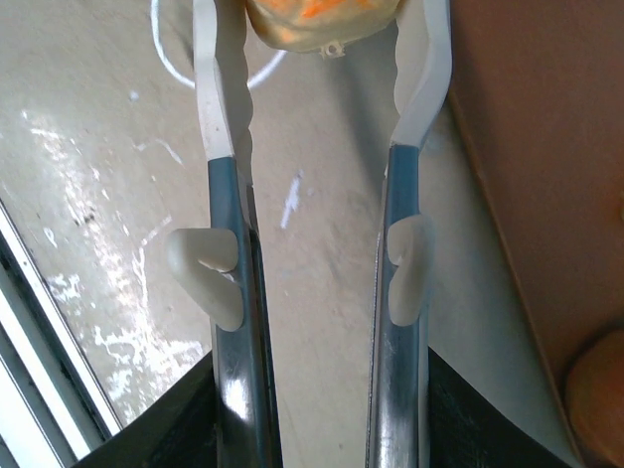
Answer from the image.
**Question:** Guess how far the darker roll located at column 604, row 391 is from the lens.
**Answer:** roughly 24.4 cm

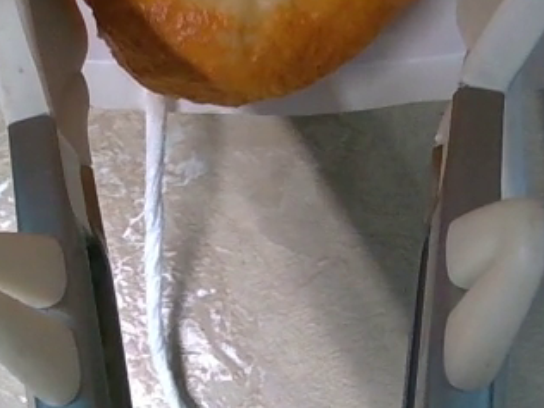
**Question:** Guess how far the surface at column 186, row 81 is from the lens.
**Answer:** roughly 11.4 cm

